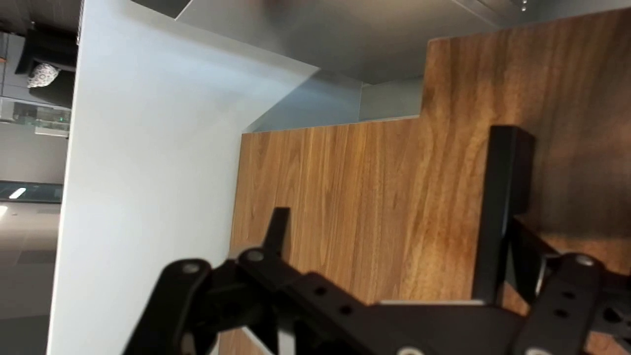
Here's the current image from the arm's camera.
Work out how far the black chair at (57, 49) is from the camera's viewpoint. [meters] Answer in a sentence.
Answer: The photo places the black chair at (57, 49) at a depth of 4.507 m.
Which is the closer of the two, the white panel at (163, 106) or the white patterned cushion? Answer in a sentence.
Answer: In the comparison between the white panel at (163, 106) and the white patterned cushion, the closer to the camera is the white panel.
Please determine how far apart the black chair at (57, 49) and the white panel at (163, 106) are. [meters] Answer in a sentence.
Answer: The distance of the black chair at (57, 49) from the white panel at (163, 106) is about 4.999 m.
